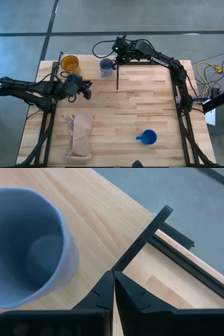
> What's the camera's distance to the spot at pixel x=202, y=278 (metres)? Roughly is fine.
About 0.34 metres.
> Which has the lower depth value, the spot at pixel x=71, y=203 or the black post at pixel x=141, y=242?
Going with the black post at pixel x=141, y=242.
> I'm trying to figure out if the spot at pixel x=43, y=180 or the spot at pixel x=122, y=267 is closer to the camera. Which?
The spot at pixel x=122, y=267.
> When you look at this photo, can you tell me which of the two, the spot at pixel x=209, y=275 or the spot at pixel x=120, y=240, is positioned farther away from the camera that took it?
The spot at pixel x=209, y=275, I'd say.
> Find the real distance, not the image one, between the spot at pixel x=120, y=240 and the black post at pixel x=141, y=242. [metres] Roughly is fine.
Roughly 0.04 metres in a straight line.
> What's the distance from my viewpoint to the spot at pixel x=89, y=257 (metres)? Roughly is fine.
About 0.20 metres from the camera.
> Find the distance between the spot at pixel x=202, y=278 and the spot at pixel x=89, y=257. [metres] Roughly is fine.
Close to 0.27 metres.
